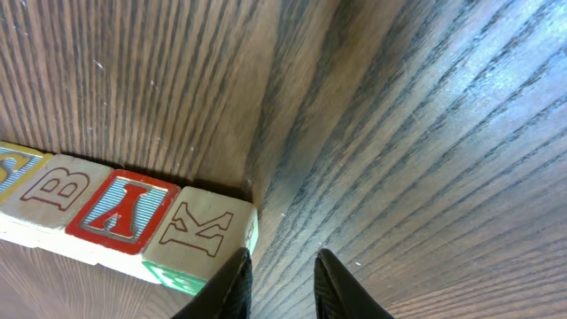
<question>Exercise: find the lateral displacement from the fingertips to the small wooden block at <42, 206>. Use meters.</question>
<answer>Best guess: 0.090 m to the left.</answer>
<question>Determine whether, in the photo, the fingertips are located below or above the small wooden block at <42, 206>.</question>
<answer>The fingertips appear below the small wooden block at <42, 206> in the photo.</answer>
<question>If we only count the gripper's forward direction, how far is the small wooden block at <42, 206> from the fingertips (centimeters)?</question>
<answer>Approximately 1.7 cm.</answer>
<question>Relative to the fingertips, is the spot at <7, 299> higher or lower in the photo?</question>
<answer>In the photo, the spot at <7, 299> appears lower than the fingertips.</answer>
